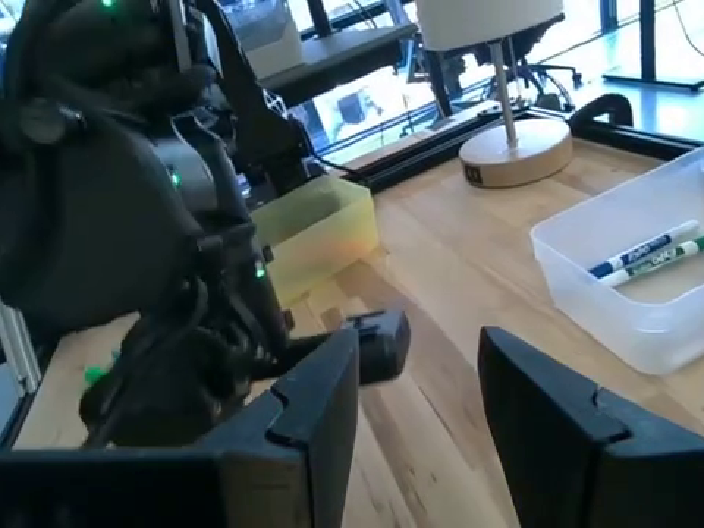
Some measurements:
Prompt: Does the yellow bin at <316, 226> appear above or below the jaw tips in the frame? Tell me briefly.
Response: In the frame, the yellow bin at <316, 226> is above the jaw tips.

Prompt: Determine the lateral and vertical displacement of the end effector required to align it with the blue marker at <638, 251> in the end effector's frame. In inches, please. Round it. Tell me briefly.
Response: Move 8 inches right and 3 inches down.

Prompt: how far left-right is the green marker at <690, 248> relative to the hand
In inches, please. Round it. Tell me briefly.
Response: Estimate: 9 inches right.

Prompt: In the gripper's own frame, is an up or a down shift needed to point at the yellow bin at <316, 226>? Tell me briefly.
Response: Go down.

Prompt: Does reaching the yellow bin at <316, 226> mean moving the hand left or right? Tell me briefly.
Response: Hmm, left.

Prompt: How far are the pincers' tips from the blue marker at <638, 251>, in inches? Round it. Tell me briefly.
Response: I'd put it at 13 inches.

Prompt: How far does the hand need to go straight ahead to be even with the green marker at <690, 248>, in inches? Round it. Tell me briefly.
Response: About 10 inches.

